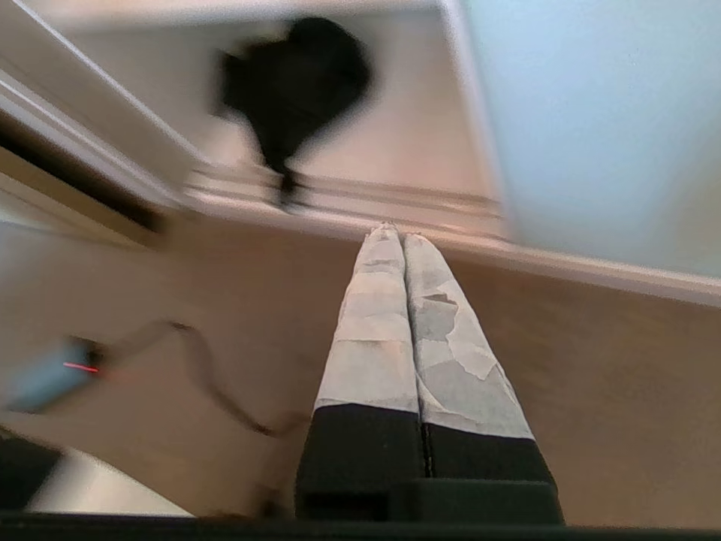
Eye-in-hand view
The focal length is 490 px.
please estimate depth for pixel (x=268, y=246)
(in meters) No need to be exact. 1.15
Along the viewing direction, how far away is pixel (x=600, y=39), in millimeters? 402
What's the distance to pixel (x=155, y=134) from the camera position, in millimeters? 1074
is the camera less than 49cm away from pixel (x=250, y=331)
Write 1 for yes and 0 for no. 0
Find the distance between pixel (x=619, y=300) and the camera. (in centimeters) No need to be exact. 85
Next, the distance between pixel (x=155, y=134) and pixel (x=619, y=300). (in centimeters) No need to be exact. 100
